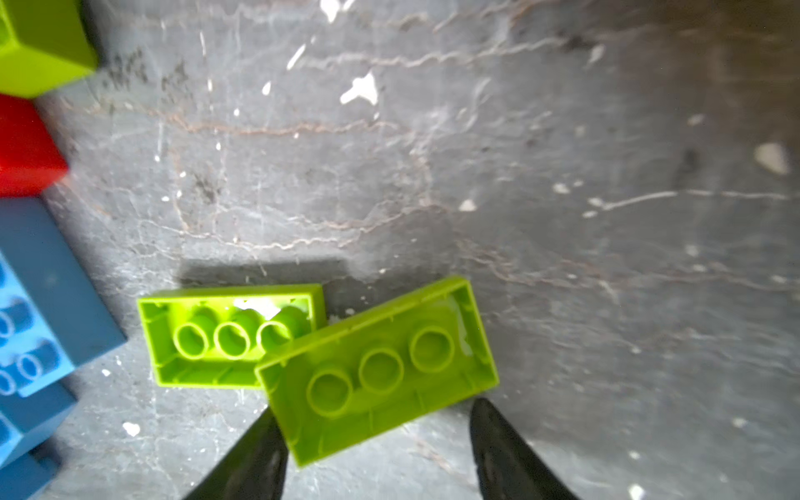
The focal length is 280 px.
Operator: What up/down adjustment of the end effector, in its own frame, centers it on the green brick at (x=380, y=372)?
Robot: Up 2.0 centimetres.
